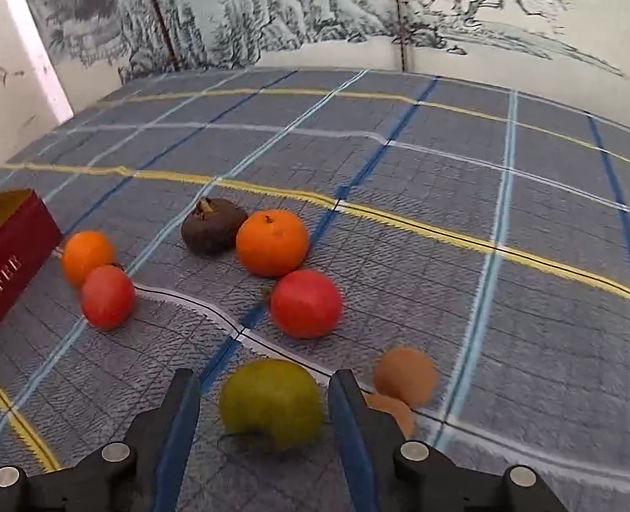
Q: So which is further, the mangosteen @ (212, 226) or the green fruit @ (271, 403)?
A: mangosteen
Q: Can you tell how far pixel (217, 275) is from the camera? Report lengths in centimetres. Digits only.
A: 21.1
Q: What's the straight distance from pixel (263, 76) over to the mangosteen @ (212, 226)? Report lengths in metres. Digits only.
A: 0.398
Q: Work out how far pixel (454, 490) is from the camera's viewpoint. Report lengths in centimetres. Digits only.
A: 6.3
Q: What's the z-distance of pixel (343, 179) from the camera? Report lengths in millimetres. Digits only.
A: 272
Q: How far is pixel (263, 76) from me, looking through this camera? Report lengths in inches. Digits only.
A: 20.5
